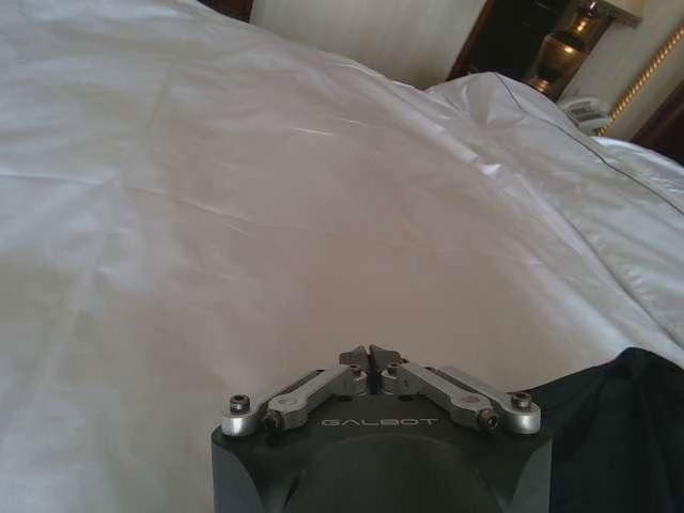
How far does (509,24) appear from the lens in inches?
110.65

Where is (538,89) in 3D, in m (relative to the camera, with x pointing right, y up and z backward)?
(0.933, 0.835, -2.010)

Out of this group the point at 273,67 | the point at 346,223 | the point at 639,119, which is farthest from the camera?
the point at 639,119

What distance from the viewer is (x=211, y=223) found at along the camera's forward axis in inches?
16.65

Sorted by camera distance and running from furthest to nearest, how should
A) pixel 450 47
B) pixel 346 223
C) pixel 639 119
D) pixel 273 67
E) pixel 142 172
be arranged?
pixel 450 47, pixel 639 119, pixel 273 67, pixel 346 223, pixel 142 172

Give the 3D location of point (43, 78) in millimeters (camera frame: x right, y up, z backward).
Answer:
(-366, 224, -507)

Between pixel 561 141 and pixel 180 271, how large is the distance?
0.917 m

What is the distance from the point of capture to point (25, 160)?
39.2 centimetres

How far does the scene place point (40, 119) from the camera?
0.445 m

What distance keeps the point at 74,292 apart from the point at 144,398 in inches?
4.03

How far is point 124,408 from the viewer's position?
26.0 centimetres

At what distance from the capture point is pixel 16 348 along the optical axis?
0.261 metres

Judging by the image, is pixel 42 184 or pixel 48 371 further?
pixel 42 184

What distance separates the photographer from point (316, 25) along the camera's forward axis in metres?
2.783

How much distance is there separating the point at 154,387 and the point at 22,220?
19.0 cm

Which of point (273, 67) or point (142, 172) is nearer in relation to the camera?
point (142, 172)

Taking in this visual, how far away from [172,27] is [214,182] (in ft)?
1.694

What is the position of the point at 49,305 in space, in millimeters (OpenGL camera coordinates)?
(-206, -30, -292)

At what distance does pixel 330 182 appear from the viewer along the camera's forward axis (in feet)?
1.907

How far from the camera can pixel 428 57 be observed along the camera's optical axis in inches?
120.05

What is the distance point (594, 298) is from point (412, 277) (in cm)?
31.5

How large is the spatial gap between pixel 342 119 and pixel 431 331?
0.487 metres
